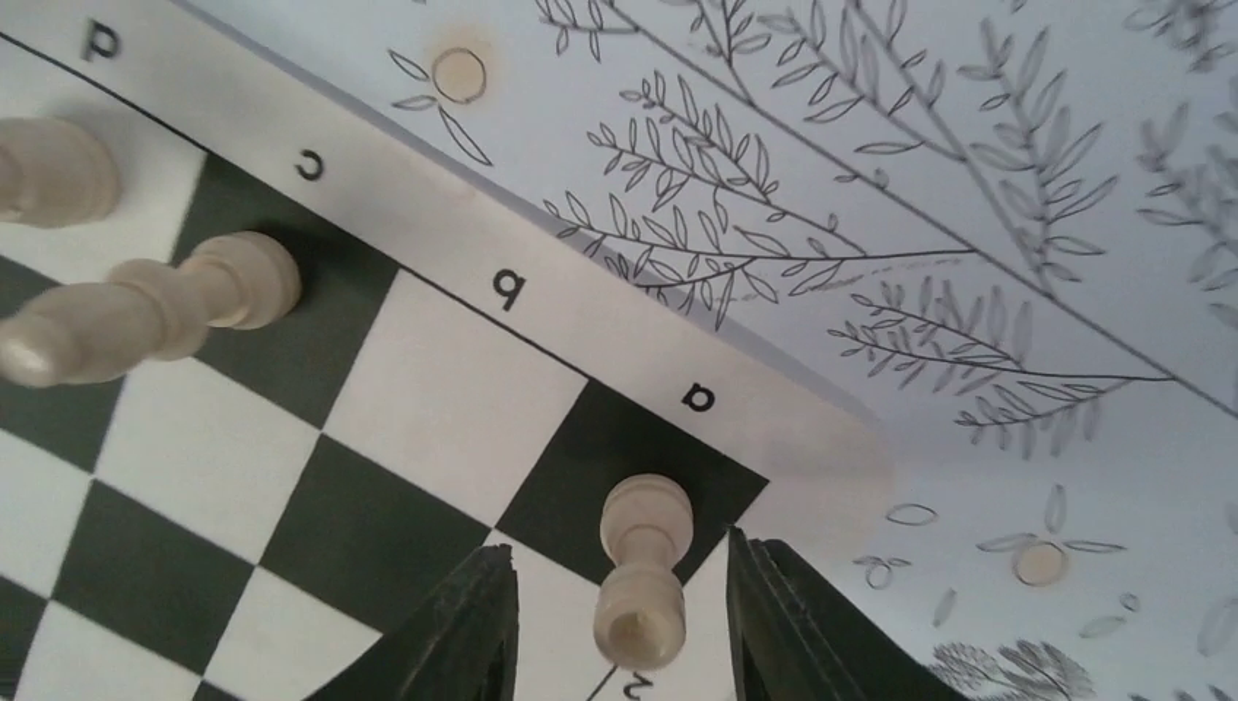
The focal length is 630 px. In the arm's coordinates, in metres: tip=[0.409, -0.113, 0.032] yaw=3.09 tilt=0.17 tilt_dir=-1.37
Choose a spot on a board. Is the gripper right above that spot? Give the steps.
Board: pixel (251, 492)
Where the gripper would land: (634, 578)
Gap right in the image: about -0.077 m
Gap up in the image: about 0.000 m
Image right, in the arm's axes = (cos(yaw), sin(yaw)) = (cos(3.09), sin(3.09)) = (-0.999, 0.052)
Image up, in the arm's axes = (-sin(yaw), cos(yaw)) = (-0.052, -0.999)
Move = gap right * image right + gap up * image up = -0.077 * (-0.999, 0.052) + 0.000 * (-0.052, -0.999) = (0.077, -0.004) m
Target = tip + move = (0.409, -0.113) + (0.077, -0.004) = (0.486, -0.117) m
Distance to move = sqrt(0.077^2 + (-0.004)^2) = 0.077 m
Lined up (within 0.02 m)? 0.077 >= 0.02, so no
